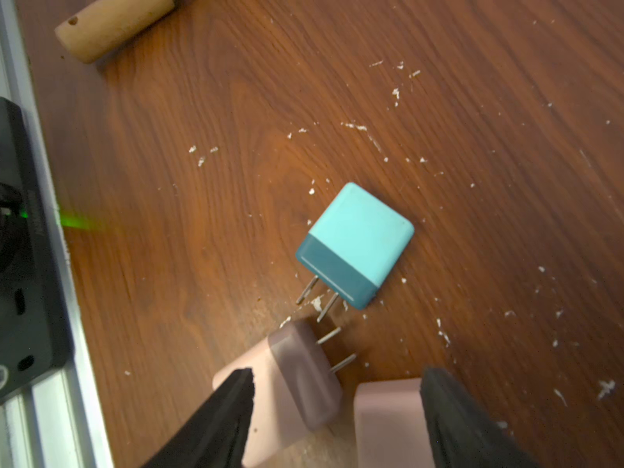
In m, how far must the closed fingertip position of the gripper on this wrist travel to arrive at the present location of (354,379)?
0.04

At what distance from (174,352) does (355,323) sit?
0.337 ft

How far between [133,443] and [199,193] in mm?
134

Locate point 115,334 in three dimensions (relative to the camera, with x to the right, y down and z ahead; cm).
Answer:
(-11.6, 5.6, 16.0)

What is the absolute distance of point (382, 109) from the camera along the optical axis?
16.2 centimetres

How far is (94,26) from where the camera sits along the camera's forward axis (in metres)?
0.19

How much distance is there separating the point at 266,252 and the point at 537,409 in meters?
0.15

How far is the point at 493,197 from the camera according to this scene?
0.14m

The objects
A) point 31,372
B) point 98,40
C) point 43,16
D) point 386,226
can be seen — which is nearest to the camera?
point 386,226

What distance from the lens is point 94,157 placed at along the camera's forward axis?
192mm

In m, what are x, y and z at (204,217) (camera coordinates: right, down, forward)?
(-0.066, -0.010, 0.167)

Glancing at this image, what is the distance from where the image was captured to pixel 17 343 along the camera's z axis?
0.524ft

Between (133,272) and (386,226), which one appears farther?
(133,272)

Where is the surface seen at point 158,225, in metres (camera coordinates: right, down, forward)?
(-0.097, -0.005, 0.171)

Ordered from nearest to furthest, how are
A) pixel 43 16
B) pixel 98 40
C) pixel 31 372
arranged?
1. pixel 31 372
2. pixel 98 40
3. pixel 43 16

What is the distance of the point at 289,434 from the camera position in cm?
10.8

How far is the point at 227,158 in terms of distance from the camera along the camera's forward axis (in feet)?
0.57

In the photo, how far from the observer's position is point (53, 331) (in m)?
0.16

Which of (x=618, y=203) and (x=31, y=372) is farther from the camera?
(x=31, y=372)

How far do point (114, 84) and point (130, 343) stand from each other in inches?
6.97

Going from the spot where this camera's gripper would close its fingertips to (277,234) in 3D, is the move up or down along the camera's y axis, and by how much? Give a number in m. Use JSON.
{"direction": "up", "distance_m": 0.051}

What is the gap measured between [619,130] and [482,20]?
9.9cm

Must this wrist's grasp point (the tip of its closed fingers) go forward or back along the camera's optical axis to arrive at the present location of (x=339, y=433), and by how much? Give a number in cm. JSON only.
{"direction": "forward", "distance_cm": 3.4}

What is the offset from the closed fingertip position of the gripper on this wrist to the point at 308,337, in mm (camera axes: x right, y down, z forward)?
(-10, -6, 29)

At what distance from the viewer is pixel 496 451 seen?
0.188ft

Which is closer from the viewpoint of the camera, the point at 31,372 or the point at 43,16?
the point at 31,372

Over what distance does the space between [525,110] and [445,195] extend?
0.219 ft
